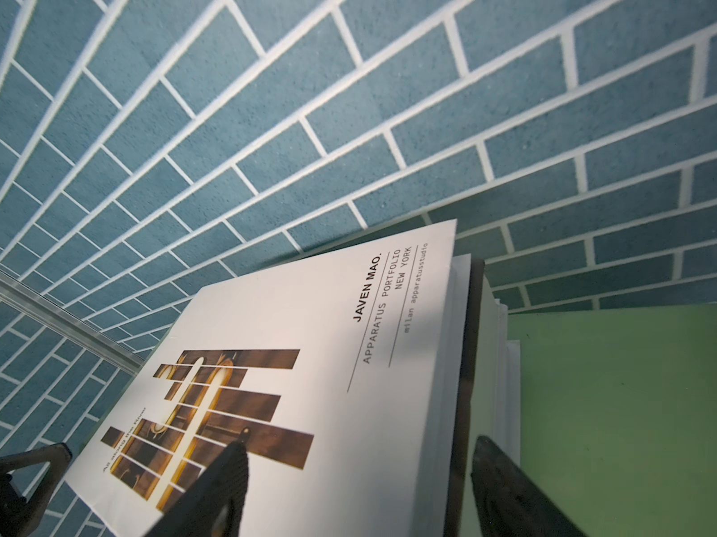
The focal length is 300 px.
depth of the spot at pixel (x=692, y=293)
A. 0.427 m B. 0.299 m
B
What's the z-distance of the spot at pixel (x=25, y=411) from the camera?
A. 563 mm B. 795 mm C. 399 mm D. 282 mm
A
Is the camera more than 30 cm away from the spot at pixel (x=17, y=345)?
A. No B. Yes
B
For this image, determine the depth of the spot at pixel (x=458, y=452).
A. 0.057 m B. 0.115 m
B
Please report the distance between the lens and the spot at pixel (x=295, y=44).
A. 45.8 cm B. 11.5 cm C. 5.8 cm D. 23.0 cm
D
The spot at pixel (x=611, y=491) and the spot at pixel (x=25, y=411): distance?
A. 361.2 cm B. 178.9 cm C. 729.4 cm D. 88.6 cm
D
